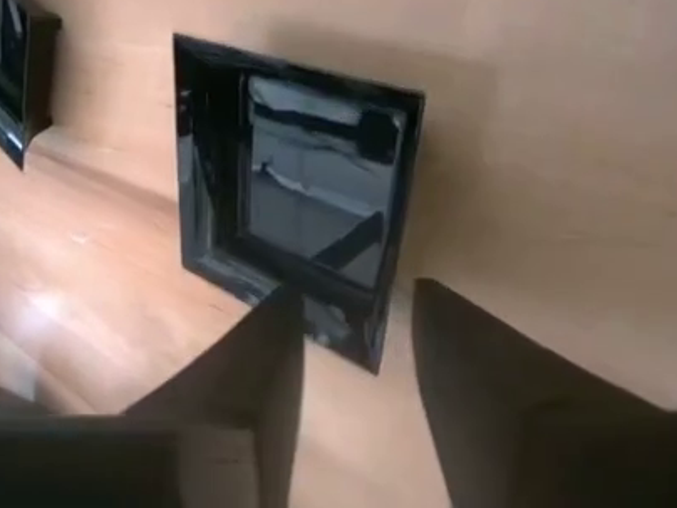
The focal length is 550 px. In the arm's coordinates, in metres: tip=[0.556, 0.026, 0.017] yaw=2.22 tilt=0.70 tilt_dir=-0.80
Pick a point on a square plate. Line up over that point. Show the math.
Square plate: pixel (294, 195)
Where the gripper would land: (371, 294)
Error right in the picture ~ -0.025 m
Error up in the picture ~ 0.014 m
Picture right, in the arm's axes = (cos(yaw), sin(yaw)) = (cos(2.22), sin(2.22)) = (-0.605, 0.797)
Picture up, in the arm's axes = (-sin(yaw), cos(yaw)) = (-0.797, -0.605)
Move = error right * picture right + error up * picture up = -0.025 * (-0.605, 0.797) + 0.014 * (-0.797, -0.605) = (0.004, -0.028) m
New position = tip + move = (0.556, 0.026) + (0.004, -0.028) = (0.560, -0.002) m
Distance to move = sqrt(0.004**2 + (-0.028)**2) = 0.028 m
Lined up to begin with (within 0.02 m)? 0.028 >= 0.02, so no
